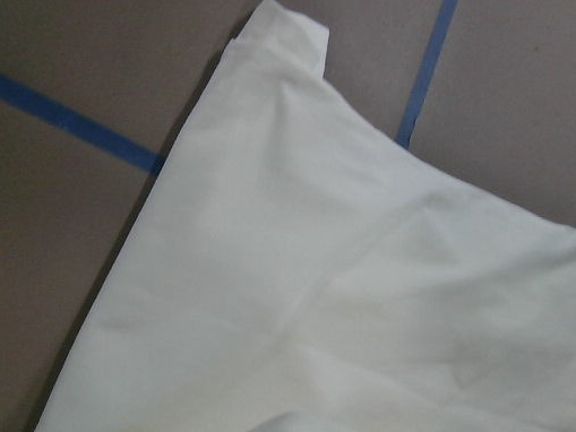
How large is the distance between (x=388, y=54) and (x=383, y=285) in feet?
0.441

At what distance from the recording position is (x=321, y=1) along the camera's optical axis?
11.61 inches

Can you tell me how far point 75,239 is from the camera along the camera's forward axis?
0.790 ft

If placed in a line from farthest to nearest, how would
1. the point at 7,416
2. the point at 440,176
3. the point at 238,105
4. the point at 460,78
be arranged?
the point at 460,78, the point at 440,176, the point at 238,105, the point at 7,416

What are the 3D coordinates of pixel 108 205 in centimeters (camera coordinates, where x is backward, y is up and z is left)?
(-24.7, 0.5, 8.4)

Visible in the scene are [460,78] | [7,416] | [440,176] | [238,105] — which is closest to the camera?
[7,416]

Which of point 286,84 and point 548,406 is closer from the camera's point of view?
point 286,84

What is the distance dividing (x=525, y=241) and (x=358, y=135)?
4.95 inches

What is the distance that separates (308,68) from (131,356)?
17.2 centimetres

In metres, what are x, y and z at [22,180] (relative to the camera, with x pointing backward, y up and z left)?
(-0.236, 0.016, 0.119)

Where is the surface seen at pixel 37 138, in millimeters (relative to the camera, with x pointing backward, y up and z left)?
(-239, 35, 113)

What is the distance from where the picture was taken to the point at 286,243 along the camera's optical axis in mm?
269

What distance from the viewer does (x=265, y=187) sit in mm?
269

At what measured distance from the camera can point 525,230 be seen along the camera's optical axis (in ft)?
1.054

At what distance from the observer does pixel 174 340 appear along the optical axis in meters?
0.247

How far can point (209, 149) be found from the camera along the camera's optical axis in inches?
10.38

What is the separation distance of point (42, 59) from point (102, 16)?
3.5 cm

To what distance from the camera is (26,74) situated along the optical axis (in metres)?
0.240

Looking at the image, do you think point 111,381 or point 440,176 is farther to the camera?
point 440,176

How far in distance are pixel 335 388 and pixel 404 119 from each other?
6.16 inches

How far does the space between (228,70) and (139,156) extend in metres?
0.064

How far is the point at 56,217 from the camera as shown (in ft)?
0.784

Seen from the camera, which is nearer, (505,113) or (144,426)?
(144,426)
